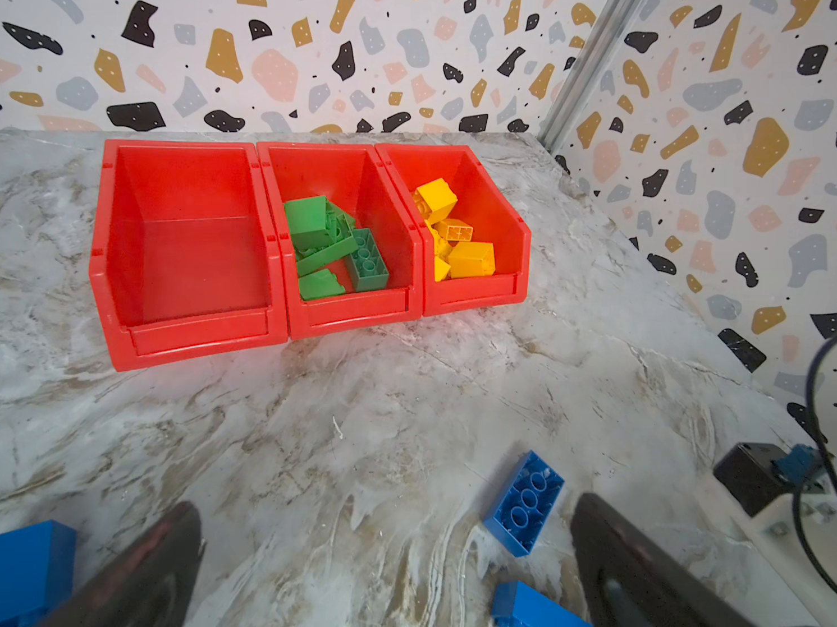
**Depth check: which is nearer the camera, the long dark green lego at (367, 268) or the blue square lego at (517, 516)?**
The blue square lego.

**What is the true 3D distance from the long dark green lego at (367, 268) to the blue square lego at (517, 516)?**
23.2 centimeters.

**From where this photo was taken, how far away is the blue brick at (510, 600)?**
23.6 centimeters.

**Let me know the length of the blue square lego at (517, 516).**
6.9 centimeters.

